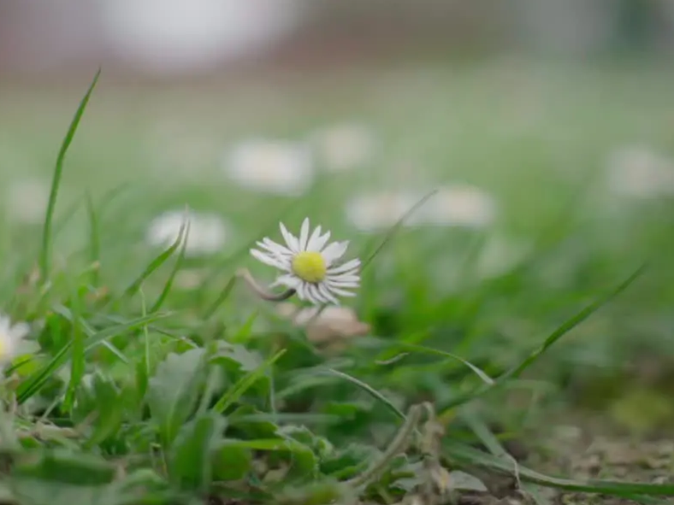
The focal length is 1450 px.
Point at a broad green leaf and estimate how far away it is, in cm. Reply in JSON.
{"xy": [58, 485], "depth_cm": 27.2}
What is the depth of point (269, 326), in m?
0.342
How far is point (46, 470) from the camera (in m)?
0.272
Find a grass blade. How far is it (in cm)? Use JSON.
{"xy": [56, 179], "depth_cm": 30.8}
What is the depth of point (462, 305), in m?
0.379
